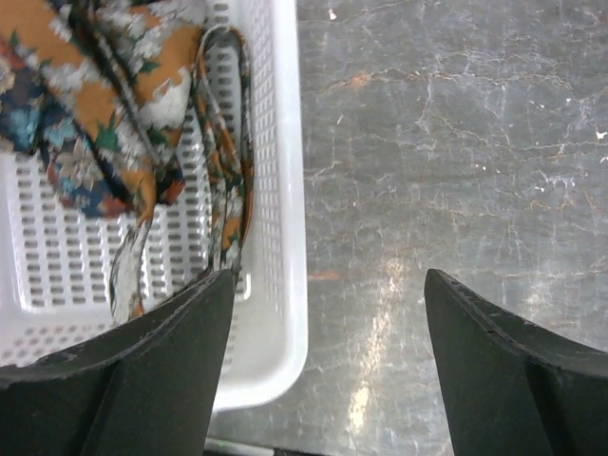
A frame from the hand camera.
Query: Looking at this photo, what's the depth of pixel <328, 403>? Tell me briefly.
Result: Roughly 0.369 m.
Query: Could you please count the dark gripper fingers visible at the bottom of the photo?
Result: Two
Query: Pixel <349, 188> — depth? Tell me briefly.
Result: It's roughly 0.351 m from the lens.
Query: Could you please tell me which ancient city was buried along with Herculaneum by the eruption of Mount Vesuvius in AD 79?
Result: Pompeii
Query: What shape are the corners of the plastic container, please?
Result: Rounded
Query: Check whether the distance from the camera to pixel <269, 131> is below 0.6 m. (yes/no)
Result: yes
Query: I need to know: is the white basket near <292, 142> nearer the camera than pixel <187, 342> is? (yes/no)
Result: no
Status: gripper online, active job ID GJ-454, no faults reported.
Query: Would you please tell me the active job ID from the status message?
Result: GJ-454
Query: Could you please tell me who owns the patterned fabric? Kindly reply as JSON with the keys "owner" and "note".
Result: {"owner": null, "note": "The photo can't show who owns the fabric."}
